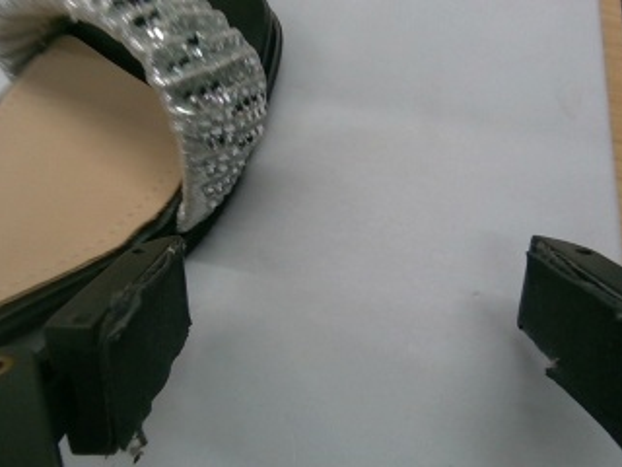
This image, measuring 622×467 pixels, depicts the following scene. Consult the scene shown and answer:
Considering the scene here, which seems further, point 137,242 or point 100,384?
point 137,242

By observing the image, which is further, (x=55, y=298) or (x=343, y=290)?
(x=343, y=290)

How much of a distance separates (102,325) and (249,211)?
7.2 cm

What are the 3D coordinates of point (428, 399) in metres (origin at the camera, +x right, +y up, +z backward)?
(0.030, -0.042, -0.105)

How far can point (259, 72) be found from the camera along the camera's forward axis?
10.9 cm

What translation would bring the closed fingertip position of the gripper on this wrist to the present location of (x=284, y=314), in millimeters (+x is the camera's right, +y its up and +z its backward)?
(-17, -16, -5)

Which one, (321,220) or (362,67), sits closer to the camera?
(321,220)

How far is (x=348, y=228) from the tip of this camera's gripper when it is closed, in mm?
18

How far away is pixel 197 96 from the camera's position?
9.6cm

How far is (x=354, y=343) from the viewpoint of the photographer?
113mm

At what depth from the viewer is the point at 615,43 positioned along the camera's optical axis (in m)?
0.17

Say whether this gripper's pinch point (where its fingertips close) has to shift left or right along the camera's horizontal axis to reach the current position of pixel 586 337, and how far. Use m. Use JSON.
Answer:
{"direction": "right", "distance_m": 0.039}

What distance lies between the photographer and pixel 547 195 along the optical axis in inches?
5.21

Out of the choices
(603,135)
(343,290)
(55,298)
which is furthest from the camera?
(603,135)

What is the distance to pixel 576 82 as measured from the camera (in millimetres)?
155

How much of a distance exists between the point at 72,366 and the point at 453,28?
17.6cm

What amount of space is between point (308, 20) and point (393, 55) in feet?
0.13

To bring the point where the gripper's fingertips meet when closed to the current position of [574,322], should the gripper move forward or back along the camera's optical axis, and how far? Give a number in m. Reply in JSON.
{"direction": "back", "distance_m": 0.035}

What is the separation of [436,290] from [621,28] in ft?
0.49

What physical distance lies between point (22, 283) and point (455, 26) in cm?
17.5

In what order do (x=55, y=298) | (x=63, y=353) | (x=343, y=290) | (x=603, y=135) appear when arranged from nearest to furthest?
1. (x=63, y=353)
2. (x=55, y=298)
3. (x=343, y=290)
4. (x=603, y=135)

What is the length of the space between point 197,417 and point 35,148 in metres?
0.09

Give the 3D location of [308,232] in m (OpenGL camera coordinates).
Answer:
(-0.001, 0.000, -0.129)

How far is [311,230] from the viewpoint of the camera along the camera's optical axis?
0.13m

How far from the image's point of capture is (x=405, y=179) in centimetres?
13.6

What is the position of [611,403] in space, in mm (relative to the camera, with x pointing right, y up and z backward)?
(51, -29, -70)

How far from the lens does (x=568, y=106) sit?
150 mm
